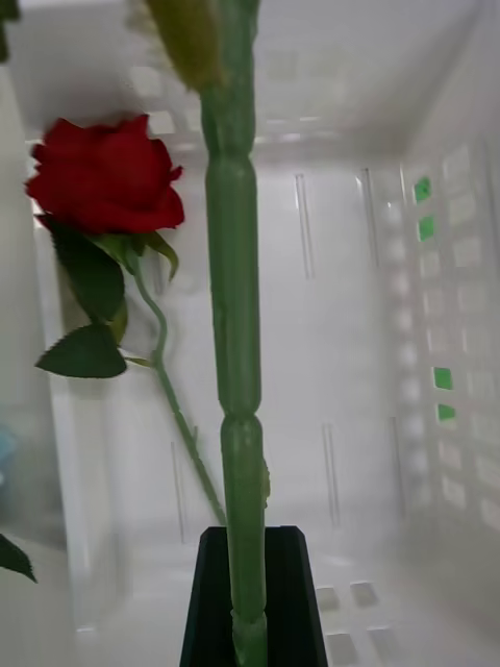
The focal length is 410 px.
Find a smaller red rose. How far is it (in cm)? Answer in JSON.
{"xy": [98, 179], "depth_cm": 21.5}
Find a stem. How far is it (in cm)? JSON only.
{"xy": [156, 360], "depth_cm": 27.8}
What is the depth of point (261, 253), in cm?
29.0
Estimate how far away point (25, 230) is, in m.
0.29
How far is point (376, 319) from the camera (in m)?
0.29
